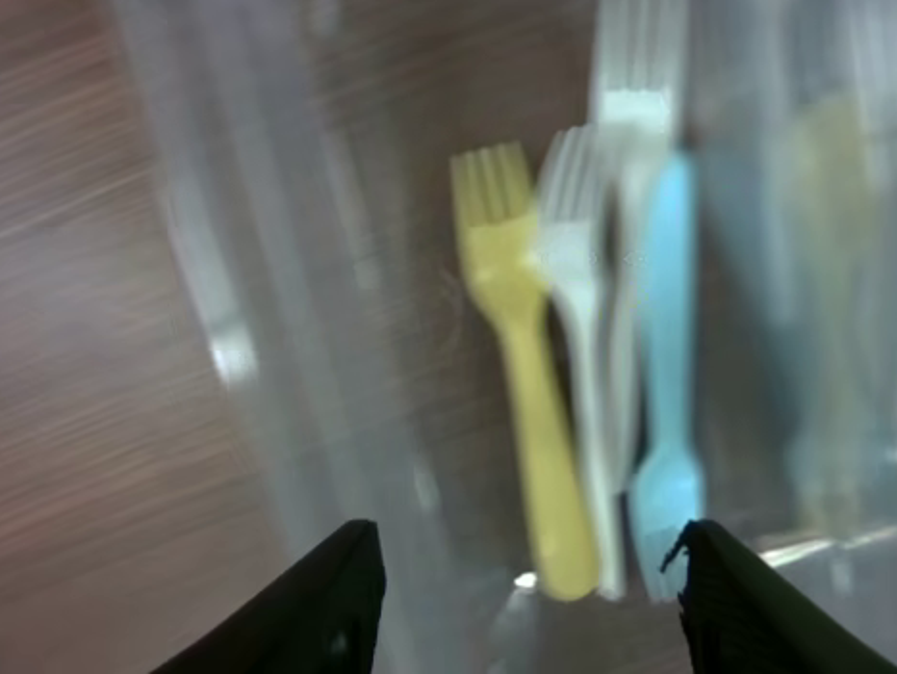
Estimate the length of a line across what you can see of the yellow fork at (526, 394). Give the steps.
Real size ≈ 16.0 cm
Opposite edges: (482, 150), (564, 599)
Size in pixels = √((564 - 482)² + (599 - 150)²) = 456 px
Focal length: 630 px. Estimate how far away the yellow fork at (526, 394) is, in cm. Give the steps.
Distance = focal length × real size / size in pixels = 630 × 16.0 / 456 = 22.1 cm
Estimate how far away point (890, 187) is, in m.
0.216
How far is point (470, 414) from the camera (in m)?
0.224
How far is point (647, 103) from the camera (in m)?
0.207
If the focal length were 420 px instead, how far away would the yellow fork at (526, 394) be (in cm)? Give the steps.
Distance = focal length × real size / size in pixels = 420 × 16.0 / 456 = 14.7 cm
